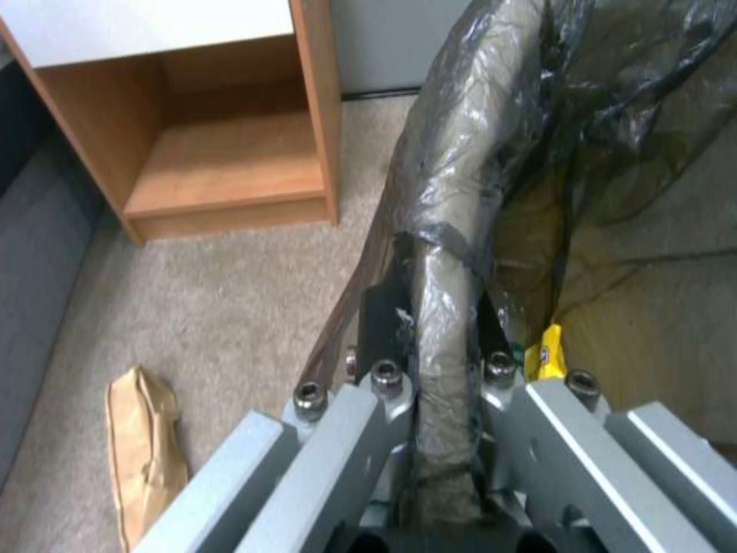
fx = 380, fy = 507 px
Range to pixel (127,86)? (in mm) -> 692 mm
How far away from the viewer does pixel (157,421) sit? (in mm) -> 492 mm
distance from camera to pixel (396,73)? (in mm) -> 856 mm
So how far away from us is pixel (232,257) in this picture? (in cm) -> 68.9 cm
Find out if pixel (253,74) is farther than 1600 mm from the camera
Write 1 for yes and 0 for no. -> 0
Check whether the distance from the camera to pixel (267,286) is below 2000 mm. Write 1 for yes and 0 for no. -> 1
